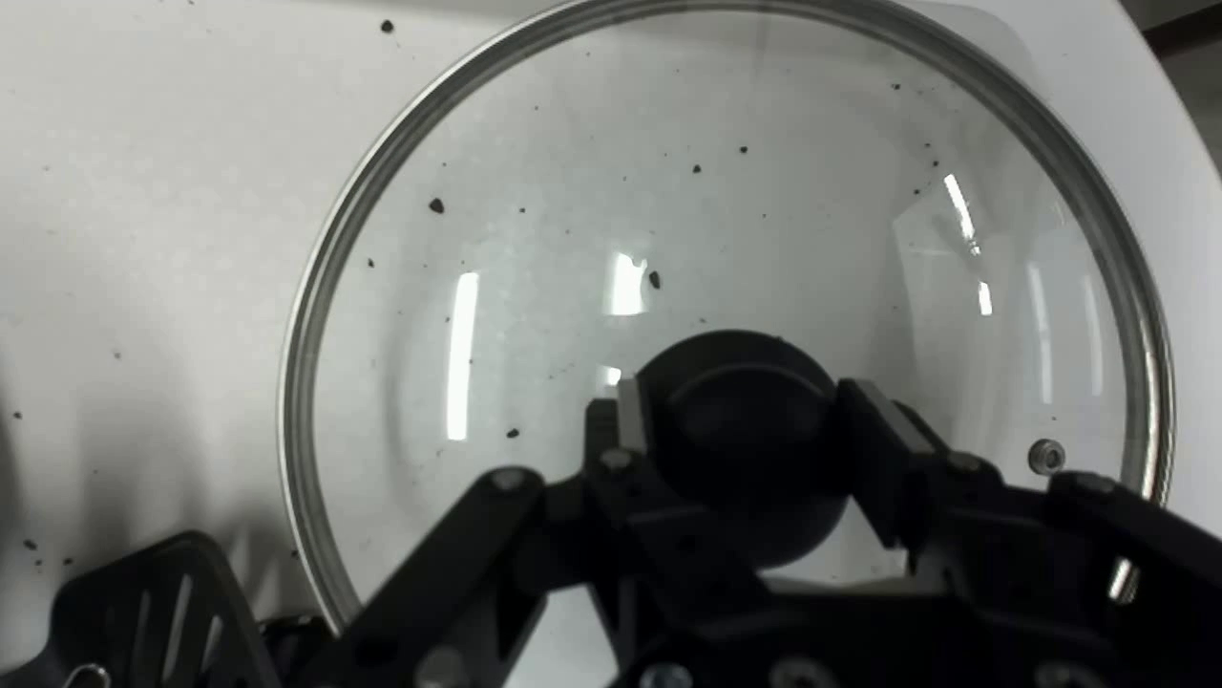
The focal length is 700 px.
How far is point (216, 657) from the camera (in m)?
0.237
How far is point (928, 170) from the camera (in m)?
0.273
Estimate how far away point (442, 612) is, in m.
0.088
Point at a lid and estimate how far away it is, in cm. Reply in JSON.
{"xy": [774, 168], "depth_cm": 27.0}
